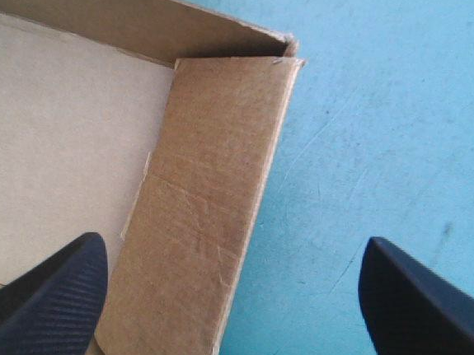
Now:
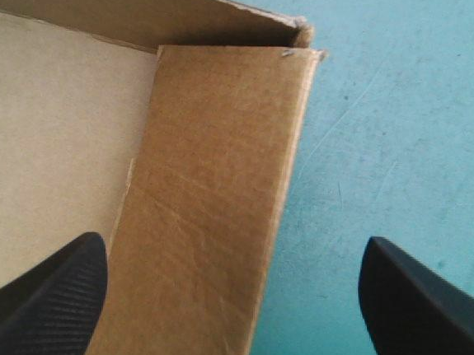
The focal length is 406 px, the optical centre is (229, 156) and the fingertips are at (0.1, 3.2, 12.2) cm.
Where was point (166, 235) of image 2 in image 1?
[176, 208]
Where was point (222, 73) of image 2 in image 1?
[227, 78]
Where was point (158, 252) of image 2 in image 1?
[169, 221]
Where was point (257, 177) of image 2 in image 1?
[250, 154]
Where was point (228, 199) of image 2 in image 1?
[227, 173]
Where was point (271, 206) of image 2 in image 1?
[259, 174]
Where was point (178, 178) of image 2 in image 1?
[188, 162]
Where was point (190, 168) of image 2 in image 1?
[197, 153]
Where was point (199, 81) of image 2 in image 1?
[209, 85]
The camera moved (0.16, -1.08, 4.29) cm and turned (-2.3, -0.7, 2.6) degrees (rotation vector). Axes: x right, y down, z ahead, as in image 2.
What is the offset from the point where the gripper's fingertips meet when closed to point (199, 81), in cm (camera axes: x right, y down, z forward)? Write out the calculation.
Match in image 1: (209, 85)
Lens distortion: small, but there's too little parallax to triangulate reliably
Depth by eye: about 18.1 cm
Right of the camera = (x - centre x) * depth / focal length = (199 - 229) * 18.1 / 406 = -1.3 cm
Down from the camera = (y - centre y) * depth / focal length = (81 - 156) * 18.1 / 406 = -3.3 cm
Offset = (right, down, depth) - fingertips = (-1.3, -3.3, 18.1) - (0.1, 3.2, 12.2) = (-1.4, -6.5, 5.9) cm
Would the fingertips close on that exact spot? no
